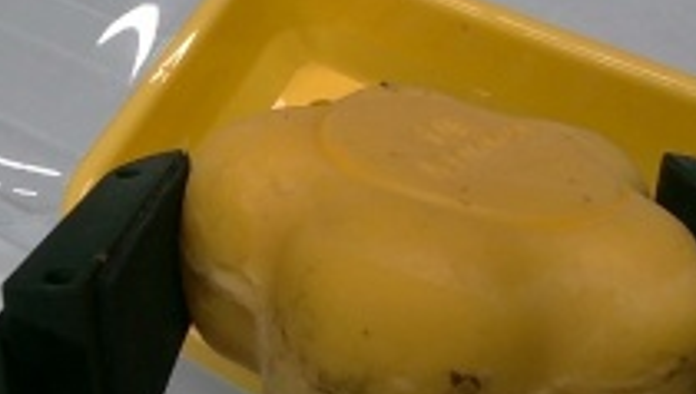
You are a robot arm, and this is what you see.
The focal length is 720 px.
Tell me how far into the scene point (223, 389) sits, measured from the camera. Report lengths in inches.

6.4 in

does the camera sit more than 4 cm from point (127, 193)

Yes

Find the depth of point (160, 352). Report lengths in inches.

3.2 in

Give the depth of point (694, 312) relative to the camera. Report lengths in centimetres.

7.1 cm

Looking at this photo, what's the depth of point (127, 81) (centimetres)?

19.8 cm

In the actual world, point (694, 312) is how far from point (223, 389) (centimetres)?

11.5 cm

